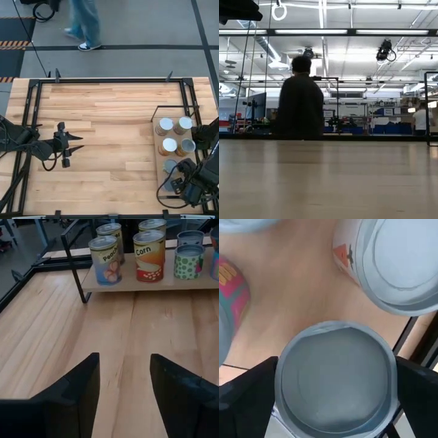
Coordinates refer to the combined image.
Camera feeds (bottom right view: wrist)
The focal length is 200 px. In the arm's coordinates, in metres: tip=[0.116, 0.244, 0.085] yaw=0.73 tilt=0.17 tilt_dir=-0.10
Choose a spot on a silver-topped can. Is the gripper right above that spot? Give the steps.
Silver-topped can: at (334, 380)
Going straight down, the gripper lands at: (338, 363)
Gap right in the image ≈ -0.003 m
Gap up in the image ≈ -0.004 m
Image right, in the arm's axes = (cos(yaw), sin(yaw)) = (cos(0.73), sin(0.73)) = (0.745, 0.667)
Image up, in the arm's axes = (-sin(yaw), cos(yaw)) = (-0.667, 0.745)
Move = gap right × image right + gap up × image up = -0.003 × (0.745, 0.667) + (-0.004) × (-0.667, 0.745) = (0.000, -0.005) m
Target = tip + move = (0.116, 0.244) + (0.000, -0.005) = (0.116, 0.239) m
Distance to move = √(0.000² + (-0.005)²) = 0.005 m
Lined up (within 0.02 m)? 0.005 < 0.02, so yes
